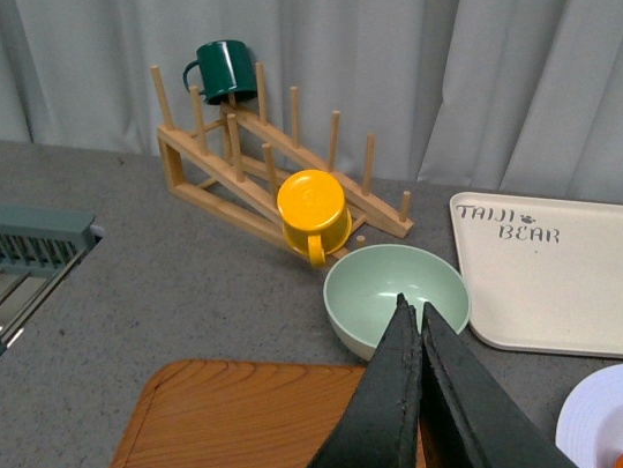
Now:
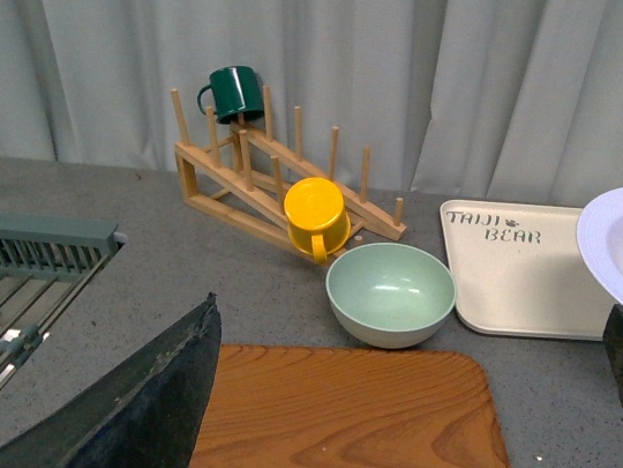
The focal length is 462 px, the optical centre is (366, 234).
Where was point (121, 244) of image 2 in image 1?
[99, 238]
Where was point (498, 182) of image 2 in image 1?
[513, 173]
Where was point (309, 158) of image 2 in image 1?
[307, 144]
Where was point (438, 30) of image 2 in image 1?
[453, 3]
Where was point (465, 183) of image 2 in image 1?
[477, 173]
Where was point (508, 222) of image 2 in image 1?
[523, 218]
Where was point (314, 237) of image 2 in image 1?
[311, 238]
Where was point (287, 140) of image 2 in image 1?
[283, 123]
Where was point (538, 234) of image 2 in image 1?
[556, 231]
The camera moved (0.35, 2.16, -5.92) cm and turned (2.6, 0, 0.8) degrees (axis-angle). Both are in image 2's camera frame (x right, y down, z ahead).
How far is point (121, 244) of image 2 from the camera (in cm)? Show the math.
In image 1: (99, 238)
Lens distortion: small
Without the rotation = (99, 238) rotated by (-2.6, 0, -0.8) degrees = (99, 263)
Disparity in x = 99 - 121 = -22 px
Pixels from centre = 99 - 366 = -267 px
Depth = (focal length * move right - pixels from centre * move ahead) / disparity = (462 * 0.35 - (-267) * (-5.92)) / (-22) = (161.7 - 1580.64) / (-22) = -1418.94 / (-22) = 64.5 cm
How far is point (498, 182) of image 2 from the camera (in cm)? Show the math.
In image 1: (513, 173)
Lens distortion: small
Without the rotation = (513, 173) rotated by (-2.6, 0, -0.8) degrees = (512, 192)
Disparity in x = 512 - 498 = 14 px
Pixels from centre = 512 - 366 = 146 px
Depth = (focal length * move right - pixels from centre * move ahead) / disparity = (462 * 0.35 - 146 * (-5.92)) / 14 = (161.7 - (-864.32)) / 14 = 1026.02 / 14 = 73.3 cm
